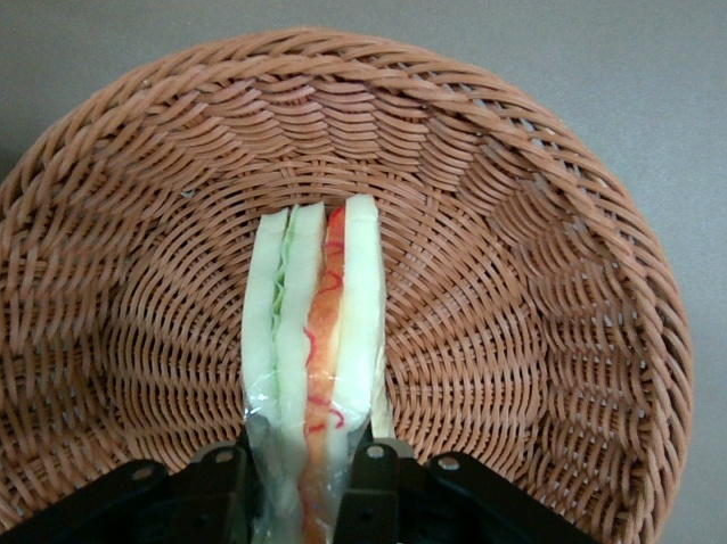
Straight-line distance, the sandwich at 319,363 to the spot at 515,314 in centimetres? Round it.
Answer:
11 centimetres
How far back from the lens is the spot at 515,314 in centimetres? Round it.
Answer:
20 centimetres
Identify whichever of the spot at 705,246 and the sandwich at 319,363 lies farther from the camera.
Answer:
The spot at 705,246
